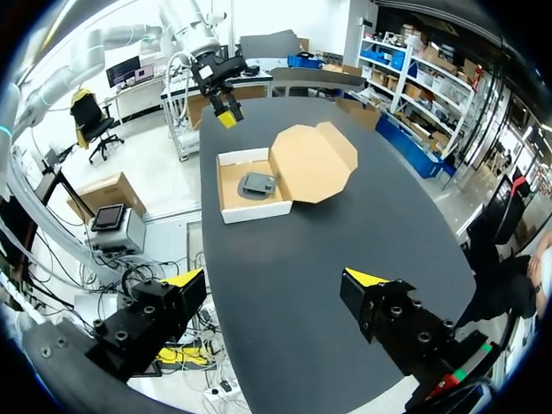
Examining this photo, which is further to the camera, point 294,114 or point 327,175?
point 294,114

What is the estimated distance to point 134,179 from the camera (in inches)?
59.31

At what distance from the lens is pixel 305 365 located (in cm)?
22.0

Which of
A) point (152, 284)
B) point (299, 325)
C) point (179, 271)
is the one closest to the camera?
point (152, 284)

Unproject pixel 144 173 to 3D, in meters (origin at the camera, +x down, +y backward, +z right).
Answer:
(-0.345, -1.557, -1.354)

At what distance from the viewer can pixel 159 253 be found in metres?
0.987

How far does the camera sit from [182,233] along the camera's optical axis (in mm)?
1106

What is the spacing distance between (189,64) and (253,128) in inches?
14.48

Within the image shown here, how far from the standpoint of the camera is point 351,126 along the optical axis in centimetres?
72.8

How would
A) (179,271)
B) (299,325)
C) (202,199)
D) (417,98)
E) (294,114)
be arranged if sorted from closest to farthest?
(299,325) < (202,199) < (294,114) < (179,271) < (417,98)

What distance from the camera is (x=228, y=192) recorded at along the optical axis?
17.32 inches

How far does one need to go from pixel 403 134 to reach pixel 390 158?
1.967 meters

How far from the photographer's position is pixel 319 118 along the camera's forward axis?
745 mm

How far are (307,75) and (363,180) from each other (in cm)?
190.8

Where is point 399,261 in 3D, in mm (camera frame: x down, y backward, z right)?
(123, -343, 280)

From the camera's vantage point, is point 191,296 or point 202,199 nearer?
point 191,296

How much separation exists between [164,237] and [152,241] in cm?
9.9

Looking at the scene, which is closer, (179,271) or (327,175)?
(327,175)

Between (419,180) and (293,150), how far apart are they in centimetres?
214.9

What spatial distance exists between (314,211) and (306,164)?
109 millimetres

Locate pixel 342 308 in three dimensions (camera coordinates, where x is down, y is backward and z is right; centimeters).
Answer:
(18.2, -28.5, 12.1)

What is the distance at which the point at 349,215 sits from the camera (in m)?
0.417

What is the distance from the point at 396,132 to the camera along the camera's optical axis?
199.8 centimetres
